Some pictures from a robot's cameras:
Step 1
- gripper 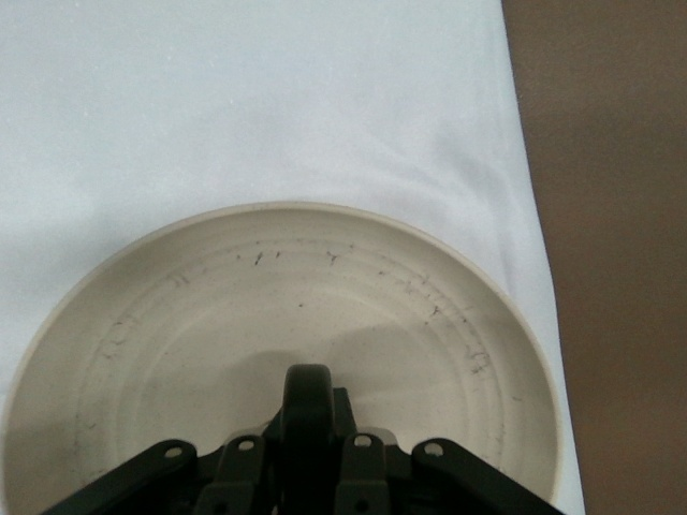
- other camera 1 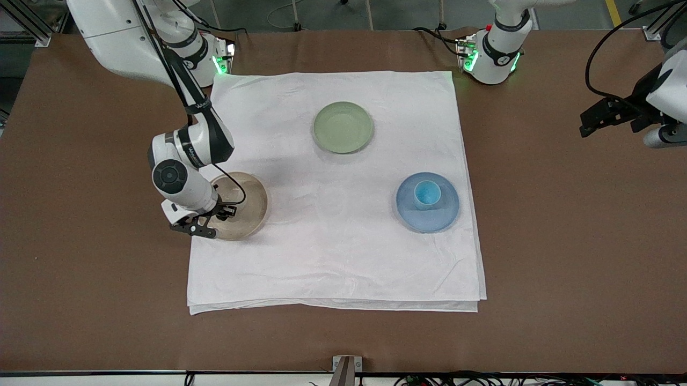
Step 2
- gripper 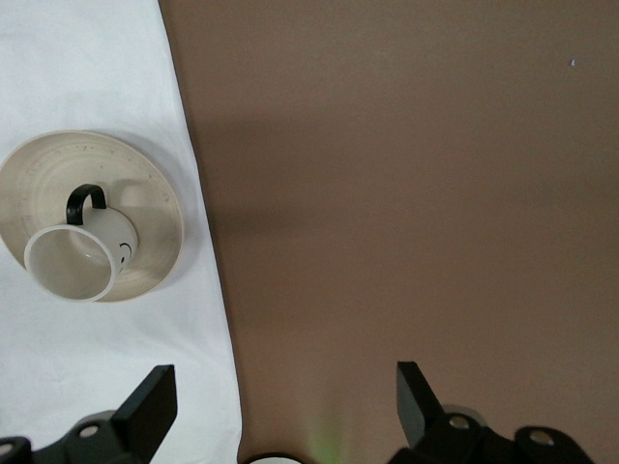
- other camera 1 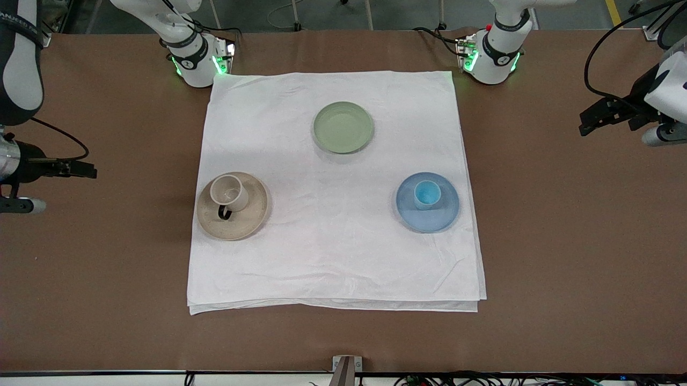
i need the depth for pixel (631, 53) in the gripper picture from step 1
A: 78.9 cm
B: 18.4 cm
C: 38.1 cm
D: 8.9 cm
B
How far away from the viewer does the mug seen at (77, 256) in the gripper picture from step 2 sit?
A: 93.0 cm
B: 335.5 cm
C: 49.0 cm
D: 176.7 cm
C
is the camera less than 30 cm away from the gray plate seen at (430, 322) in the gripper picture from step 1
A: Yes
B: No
A
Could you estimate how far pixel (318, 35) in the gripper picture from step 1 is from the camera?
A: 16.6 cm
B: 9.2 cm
A
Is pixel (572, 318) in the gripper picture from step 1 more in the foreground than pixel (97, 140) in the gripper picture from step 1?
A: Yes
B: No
B
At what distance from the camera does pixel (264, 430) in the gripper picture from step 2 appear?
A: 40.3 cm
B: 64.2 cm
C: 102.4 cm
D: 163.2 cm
B
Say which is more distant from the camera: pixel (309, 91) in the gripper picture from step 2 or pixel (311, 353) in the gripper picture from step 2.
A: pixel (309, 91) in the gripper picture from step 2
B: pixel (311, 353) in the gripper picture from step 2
B
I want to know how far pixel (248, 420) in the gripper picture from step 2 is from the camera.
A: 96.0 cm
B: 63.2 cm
B
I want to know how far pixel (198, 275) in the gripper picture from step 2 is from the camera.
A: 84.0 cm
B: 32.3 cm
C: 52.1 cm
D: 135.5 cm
C
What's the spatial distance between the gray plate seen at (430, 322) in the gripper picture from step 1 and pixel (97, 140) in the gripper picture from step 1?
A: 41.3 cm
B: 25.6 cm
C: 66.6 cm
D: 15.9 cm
D
